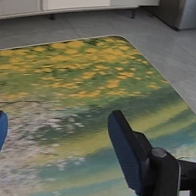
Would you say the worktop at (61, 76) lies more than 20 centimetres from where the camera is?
yes
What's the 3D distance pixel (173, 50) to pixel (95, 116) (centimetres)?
135.5
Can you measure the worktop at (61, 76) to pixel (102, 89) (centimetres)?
8.7
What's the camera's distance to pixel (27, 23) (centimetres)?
145.9
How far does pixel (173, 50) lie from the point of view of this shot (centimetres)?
148.1
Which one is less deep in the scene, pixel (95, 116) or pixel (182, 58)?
pixel (95, 116)
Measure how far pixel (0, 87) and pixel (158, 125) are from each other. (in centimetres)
29.9
